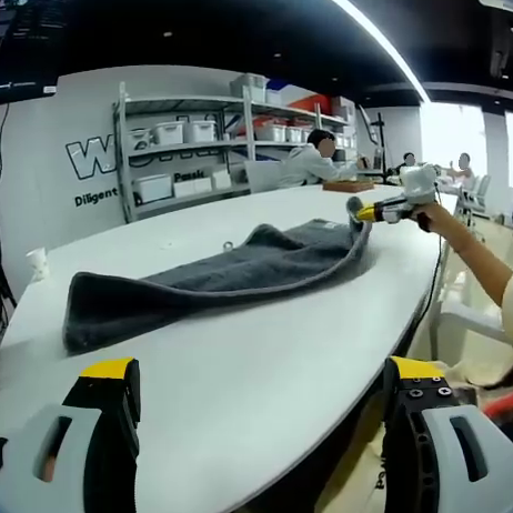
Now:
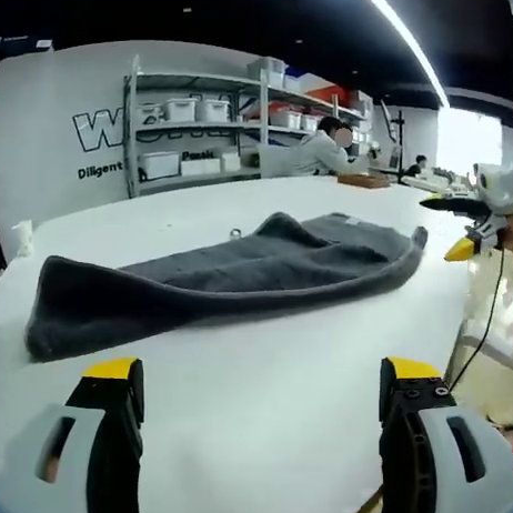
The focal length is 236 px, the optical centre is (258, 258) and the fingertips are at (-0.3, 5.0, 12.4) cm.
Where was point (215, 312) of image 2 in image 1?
[212, 306]
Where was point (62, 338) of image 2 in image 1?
[96, 332]
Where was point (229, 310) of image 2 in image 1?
[223, 304]
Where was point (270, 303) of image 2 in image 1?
[255, 297]
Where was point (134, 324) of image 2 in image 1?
[151, 319]
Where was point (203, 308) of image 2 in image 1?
[202, 304]
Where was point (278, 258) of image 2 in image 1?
[262, 260]
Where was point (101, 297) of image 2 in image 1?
[125, 300]
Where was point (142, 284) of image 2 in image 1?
[153, 289]
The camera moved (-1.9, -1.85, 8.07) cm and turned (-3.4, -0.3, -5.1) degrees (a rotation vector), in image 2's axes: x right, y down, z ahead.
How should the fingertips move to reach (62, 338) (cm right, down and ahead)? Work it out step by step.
Match in image 1: (96, 332)
Lens distortion: too large to triangulate
Depth: about 17.5 cm
Right of the camera: about -20.8 cm
Down from the camera: about 8.5 cm
From the fingertips = (right, down, depth) - fingertips = (-20.8, 8.5, 17.5) - (-0.3, 5.0, 12.4) = (-20.5, 3.5, 5.1) cm
Between the fingers? no
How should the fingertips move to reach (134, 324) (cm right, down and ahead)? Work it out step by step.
Match in image 1: (151, 319)
Lens distortion: too large to triangulate
Depth: about 22.0 cm
Right of the camera: about -13.2 cm
Down from the camera: about 7.1 cm
From the fingertips = (right, down, depth) - fingertips = (-13.2, 7.1, 22.0) - (-0.3, 5.0, 12.4) = (-12.9, 2.1, 9.6) cm
Between the fingers? no
